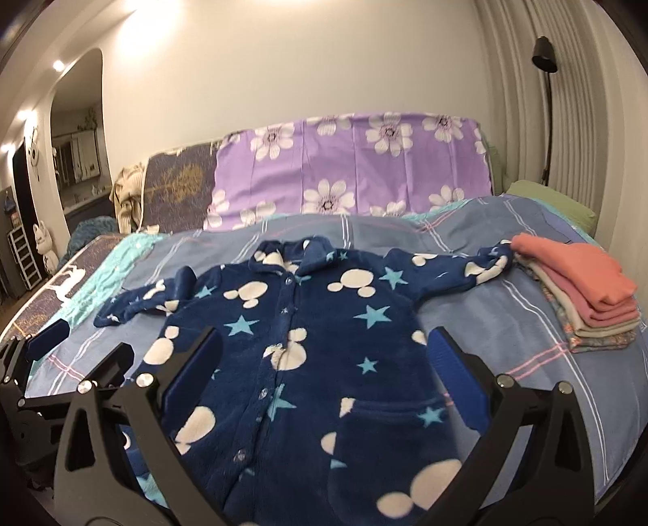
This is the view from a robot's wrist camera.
- I'm checking: the spot at pixel (281, 213) further than 50cm from the camera?
- yes
- I'm checking: the spot at pixel (327, 196) further than 80cm from the camera?
- yes
- I'm checking: the spot at pixel (223, 66) further than 210cm from the camera?
- no
- I'm checking: the spot at pixel (373, 69) further than 60cm from the camera?
- yes
- I'm checking: the spot at pixel (410, 211) further than 60cm from the camera?
- yes
- I'm checking: the spot at pixel (381, 342) further than 40cm from the camera?
- no
- Estimate depth: the spot at pixel (483, 104).
- approx. 109.6cm
- What distance is there between the spot at pixel (281, 213) and the spot at pixel (373, 69)?
- approx. 96.0cm
